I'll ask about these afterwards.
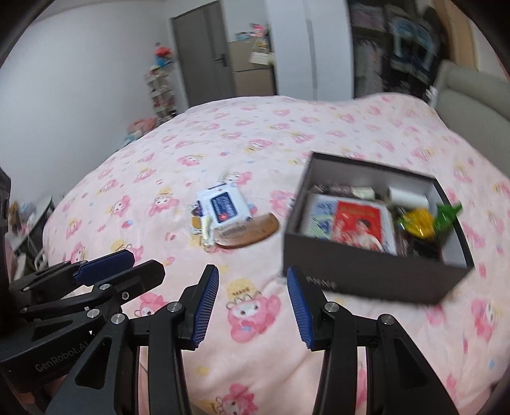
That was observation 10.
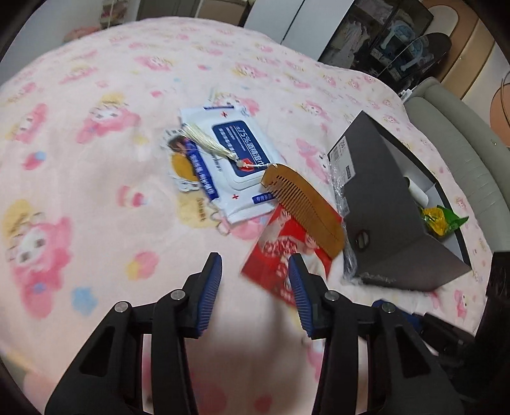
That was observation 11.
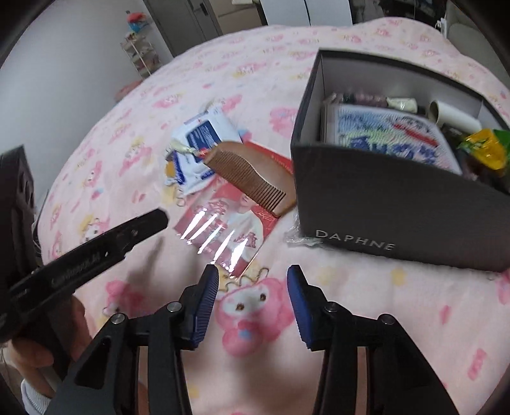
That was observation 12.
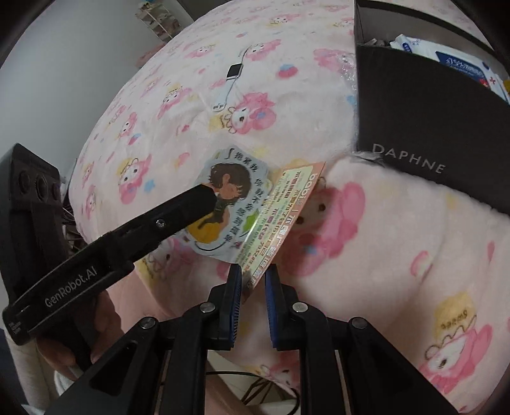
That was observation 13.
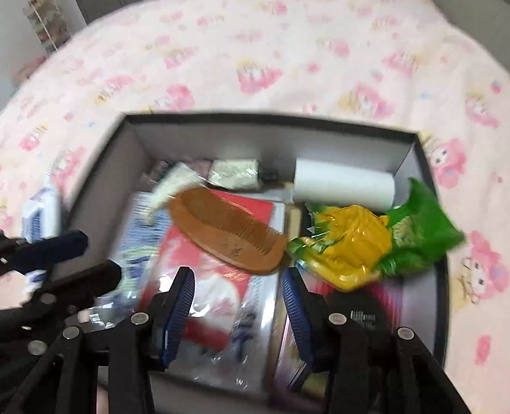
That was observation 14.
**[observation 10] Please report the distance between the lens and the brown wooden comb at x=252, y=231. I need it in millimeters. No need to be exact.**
360 mm

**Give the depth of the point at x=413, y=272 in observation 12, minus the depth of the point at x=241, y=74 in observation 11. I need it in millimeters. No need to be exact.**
-252 mm

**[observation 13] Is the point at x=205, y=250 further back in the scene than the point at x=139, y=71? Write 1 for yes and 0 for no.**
0

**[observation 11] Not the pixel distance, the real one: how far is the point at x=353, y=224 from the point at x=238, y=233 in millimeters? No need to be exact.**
141 mm

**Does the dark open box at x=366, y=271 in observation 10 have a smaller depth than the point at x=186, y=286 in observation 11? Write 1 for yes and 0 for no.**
0

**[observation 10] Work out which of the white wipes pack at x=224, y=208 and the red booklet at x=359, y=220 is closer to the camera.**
The red booklet

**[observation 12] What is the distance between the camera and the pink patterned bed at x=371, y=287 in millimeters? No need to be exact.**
133 mm

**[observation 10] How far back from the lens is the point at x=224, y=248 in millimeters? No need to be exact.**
349 mm

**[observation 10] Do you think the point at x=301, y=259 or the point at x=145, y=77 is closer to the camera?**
The point at x=301, y=259

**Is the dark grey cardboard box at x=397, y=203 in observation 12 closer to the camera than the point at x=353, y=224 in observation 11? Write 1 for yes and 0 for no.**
1

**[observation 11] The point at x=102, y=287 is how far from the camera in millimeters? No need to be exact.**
99 mm

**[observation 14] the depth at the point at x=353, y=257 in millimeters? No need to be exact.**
164 mm

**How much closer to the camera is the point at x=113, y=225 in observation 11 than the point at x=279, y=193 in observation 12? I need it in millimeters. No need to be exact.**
67 mm

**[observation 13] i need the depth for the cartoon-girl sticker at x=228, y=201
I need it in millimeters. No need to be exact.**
168 mm

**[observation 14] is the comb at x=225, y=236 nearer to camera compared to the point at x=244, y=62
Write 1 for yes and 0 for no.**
1

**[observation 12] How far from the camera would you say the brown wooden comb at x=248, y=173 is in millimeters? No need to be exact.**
207 mm

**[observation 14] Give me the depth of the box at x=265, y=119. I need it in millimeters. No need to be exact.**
200 mm

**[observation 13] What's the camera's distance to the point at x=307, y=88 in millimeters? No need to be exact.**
192 mm

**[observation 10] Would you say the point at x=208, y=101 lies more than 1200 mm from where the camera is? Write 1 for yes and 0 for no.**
1

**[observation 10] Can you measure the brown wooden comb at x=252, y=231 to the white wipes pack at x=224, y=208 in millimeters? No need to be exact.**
88 mm

